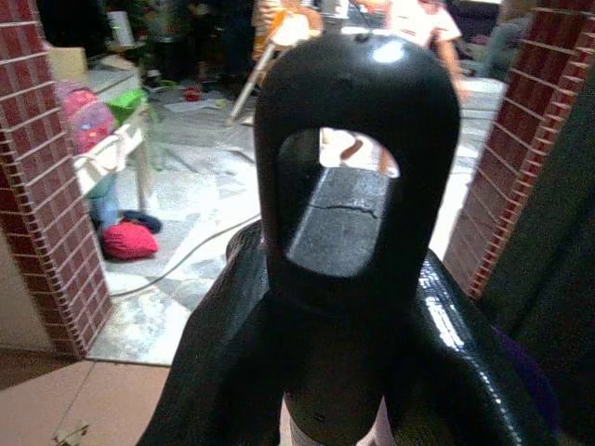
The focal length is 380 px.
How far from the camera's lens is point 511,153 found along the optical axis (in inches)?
27.70

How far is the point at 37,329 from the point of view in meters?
0.888

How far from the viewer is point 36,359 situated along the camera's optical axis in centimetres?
92.6

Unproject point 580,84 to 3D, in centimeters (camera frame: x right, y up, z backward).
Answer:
(41.0, 19.5, -55.3)

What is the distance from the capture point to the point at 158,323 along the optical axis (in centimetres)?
104.0

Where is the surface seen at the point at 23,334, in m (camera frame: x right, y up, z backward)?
(-0.652, -0.274, -0.905)

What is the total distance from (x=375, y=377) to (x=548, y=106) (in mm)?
702

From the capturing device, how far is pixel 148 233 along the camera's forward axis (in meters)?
1.277

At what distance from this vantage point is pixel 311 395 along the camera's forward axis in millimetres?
72

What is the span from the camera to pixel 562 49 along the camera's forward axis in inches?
23.21

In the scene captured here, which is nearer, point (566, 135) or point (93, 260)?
point (566, 135)

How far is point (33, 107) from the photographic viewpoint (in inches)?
26.68

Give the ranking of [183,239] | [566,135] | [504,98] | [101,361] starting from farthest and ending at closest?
[183,239]
[101,361]
[504,98]
[566,135]

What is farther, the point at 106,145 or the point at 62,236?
the point at 106,145

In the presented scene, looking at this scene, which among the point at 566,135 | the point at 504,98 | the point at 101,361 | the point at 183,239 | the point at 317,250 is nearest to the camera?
the point at 317,250

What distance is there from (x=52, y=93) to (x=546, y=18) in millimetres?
898

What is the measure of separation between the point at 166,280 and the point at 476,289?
87.1 cm

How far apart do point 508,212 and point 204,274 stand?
0.877 metres

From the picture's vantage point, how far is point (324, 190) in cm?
7.0

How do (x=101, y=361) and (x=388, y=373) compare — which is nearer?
(x=388, y=373)

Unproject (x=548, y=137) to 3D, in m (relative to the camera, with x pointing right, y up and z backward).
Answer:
(0.403, 0.132, -0.612)

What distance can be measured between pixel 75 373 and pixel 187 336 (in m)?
1.044

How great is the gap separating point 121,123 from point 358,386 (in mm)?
1234
